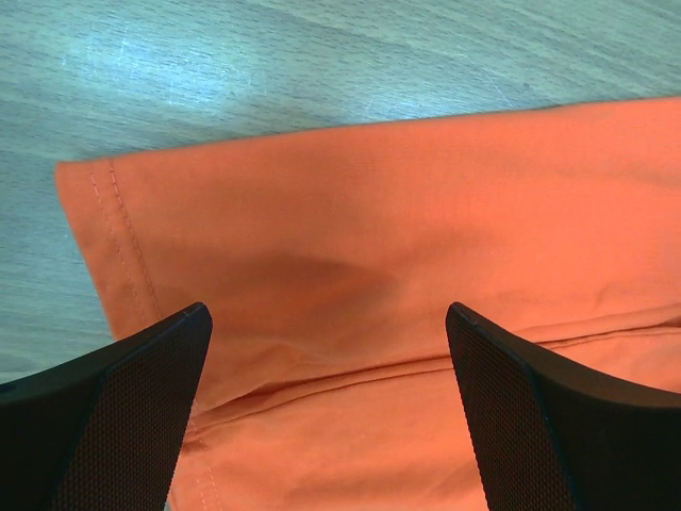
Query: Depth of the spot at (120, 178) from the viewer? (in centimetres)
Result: 14.0cm
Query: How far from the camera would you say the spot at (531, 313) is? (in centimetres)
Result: 20.1cm
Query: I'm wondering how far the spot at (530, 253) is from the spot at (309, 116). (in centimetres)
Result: 11.8cm
